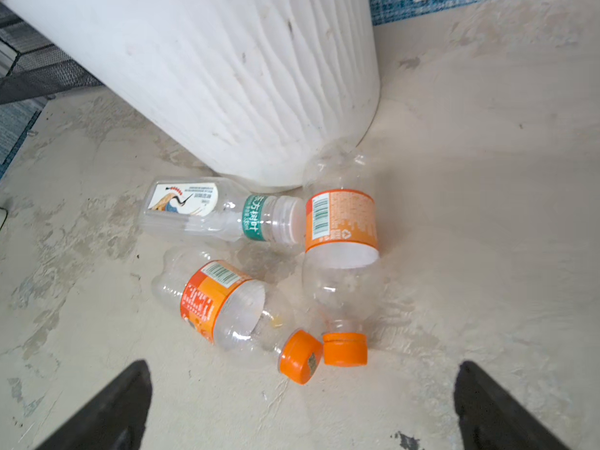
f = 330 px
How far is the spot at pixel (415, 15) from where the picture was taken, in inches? 15.3 inches
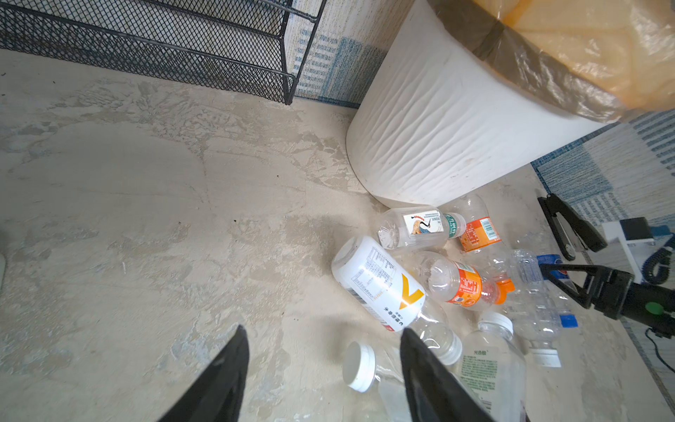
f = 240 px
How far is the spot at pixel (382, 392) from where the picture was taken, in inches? 10.2 inches
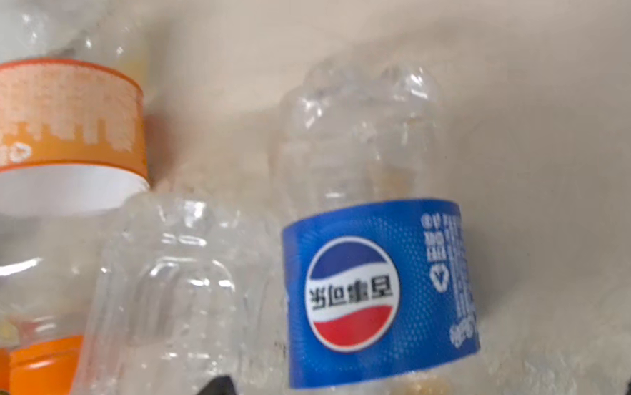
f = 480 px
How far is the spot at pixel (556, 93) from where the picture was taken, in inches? 6.5 inches
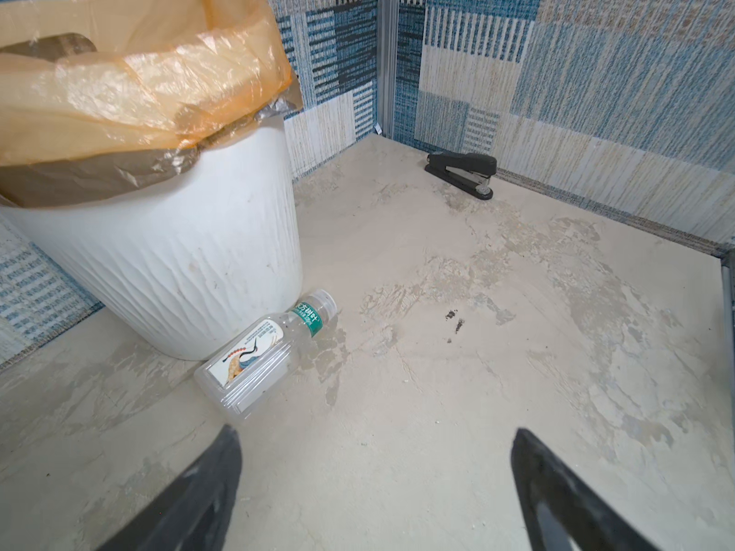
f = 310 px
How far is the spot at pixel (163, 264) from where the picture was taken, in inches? 10.1 inches
